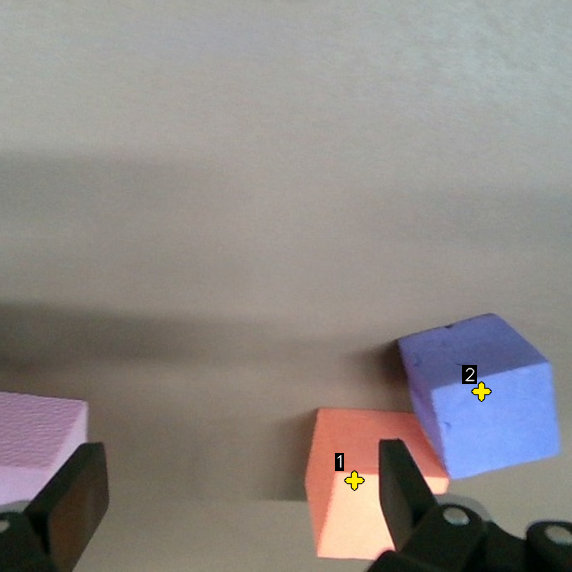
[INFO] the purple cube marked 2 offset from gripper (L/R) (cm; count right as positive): +11.3
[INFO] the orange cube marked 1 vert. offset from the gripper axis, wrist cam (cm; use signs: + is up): -5.5
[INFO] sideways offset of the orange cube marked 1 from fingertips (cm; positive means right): +5.2
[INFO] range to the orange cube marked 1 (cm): 24.7
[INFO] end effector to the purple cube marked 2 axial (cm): 7.1
